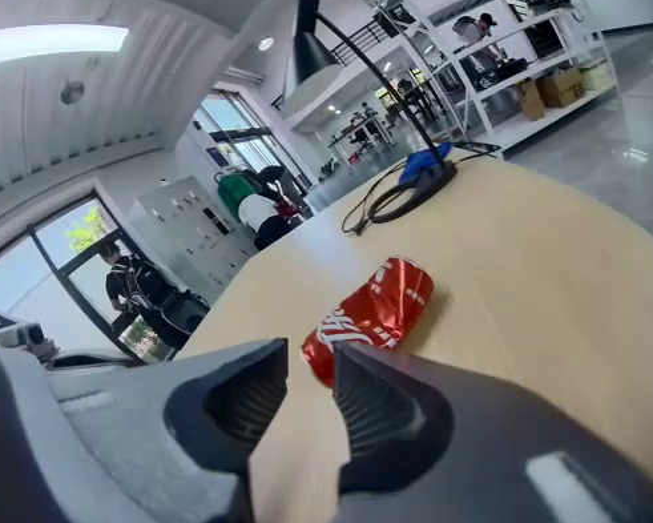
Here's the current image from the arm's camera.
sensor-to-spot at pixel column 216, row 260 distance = 2.03m
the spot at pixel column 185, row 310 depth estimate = 1.42m
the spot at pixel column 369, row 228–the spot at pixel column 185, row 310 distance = 1.67m
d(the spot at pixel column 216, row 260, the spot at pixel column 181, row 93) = 2.23m
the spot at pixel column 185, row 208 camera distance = 1.90m
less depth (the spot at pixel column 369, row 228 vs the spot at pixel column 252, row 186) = The spot at pixel column 369, row 228
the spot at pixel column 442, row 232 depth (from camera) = 0.26m
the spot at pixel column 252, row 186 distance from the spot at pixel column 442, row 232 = 3.21m
